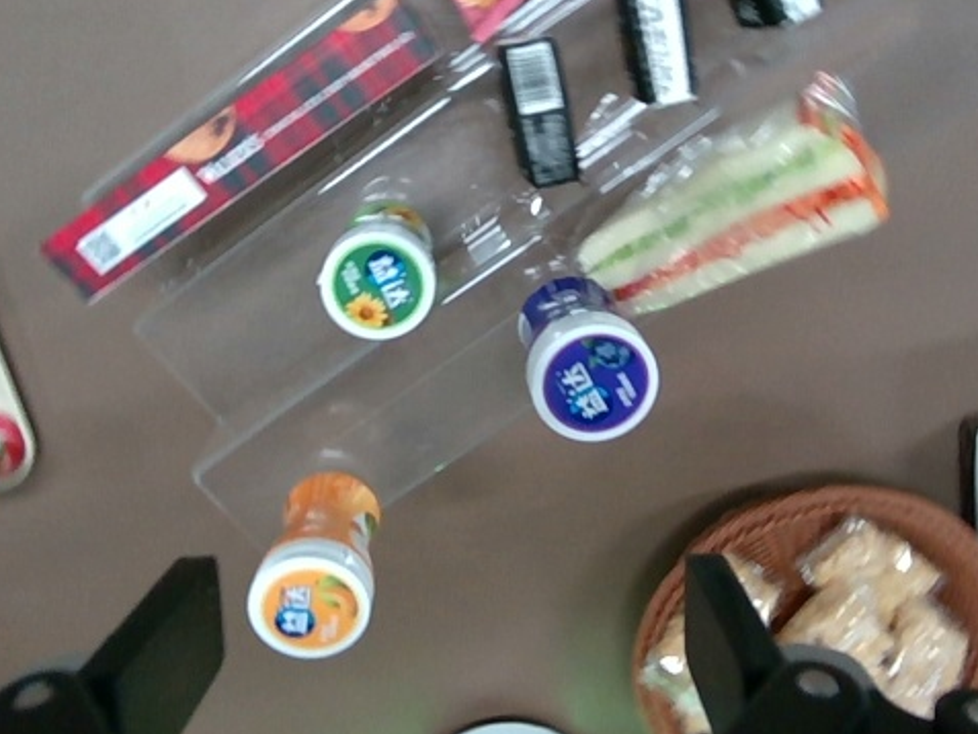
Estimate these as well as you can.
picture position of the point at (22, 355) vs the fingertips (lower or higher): Higher.
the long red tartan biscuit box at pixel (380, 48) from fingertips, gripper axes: 57 mm to the left, 144 mm up, 267 mm forward.
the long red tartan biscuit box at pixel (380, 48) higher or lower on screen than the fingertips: Higher.
